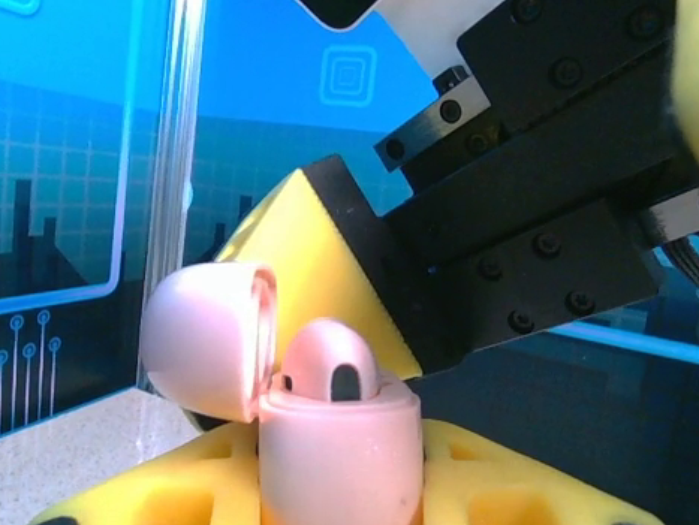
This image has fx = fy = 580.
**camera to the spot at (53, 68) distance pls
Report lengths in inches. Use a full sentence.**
The spot at (53, 68) lies at roughly 26.1 inches from the camera.

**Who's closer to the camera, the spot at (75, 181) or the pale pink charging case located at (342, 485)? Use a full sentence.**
Comparing the spot at (75, 181) and the pale pink charging case located at (342, 485), the smaller distance from the camera belongs to the pale pink charging case located at (342, 485).

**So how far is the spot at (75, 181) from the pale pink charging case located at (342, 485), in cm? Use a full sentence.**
As the crow flies, the spot at (75, 181) to the pale pink charging case located at (342, 485) is 75.5 centimetres.

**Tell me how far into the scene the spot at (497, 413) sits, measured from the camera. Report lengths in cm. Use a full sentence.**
Measured from the camera, the spot at (497, 413) is 70.4 centimetres away.

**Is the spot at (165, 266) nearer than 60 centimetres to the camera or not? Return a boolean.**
false

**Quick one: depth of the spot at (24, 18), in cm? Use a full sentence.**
The distance between the lens and the spot at (24, 18) is 61.9 centimetres.

